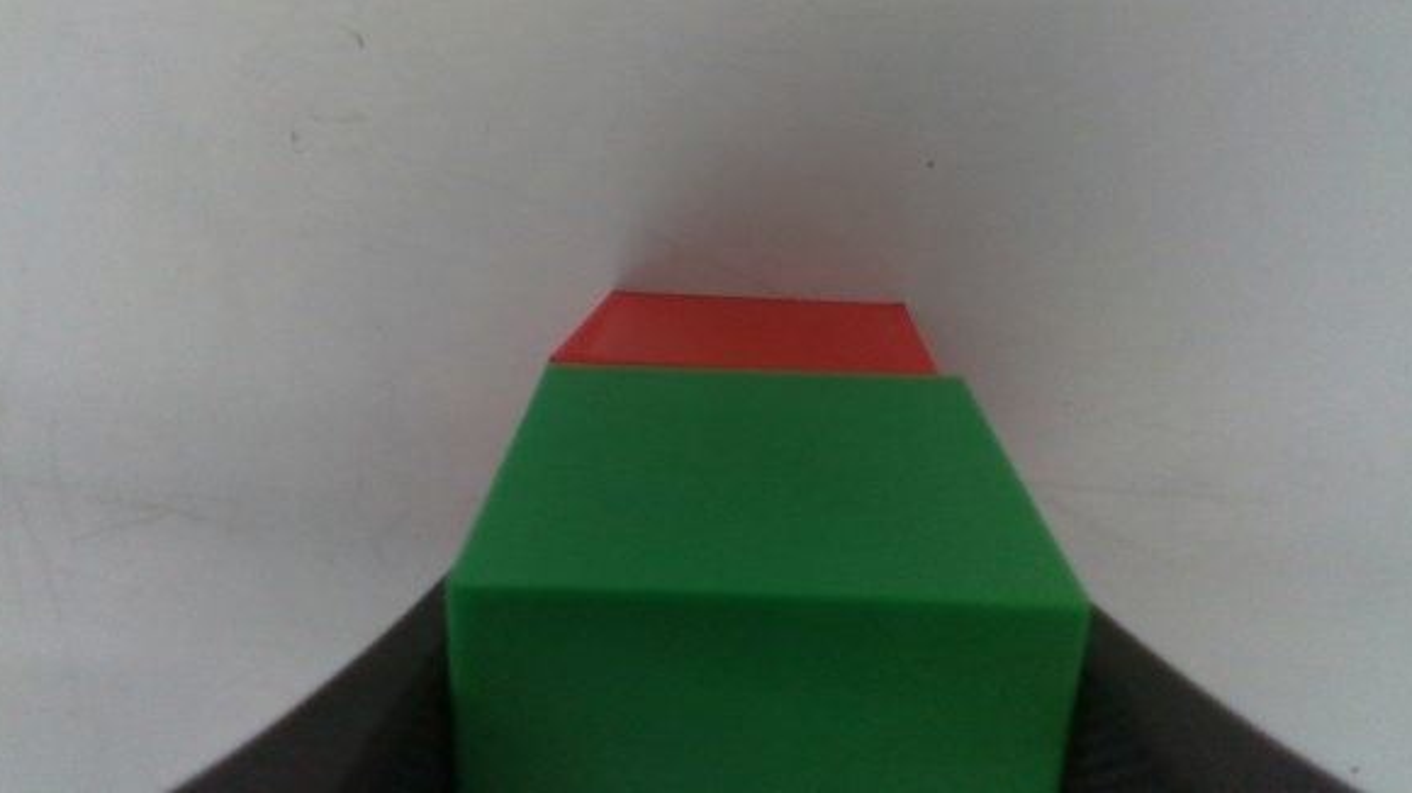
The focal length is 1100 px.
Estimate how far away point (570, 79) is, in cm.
17.4
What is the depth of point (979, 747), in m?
0.091
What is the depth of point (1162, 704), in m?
0.087
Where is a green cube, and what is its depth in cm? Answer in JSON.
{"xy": [770, 553], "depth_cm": 9.3}
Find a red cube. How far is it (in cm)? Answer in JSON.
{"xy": [746, 339], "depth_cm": 16.0}
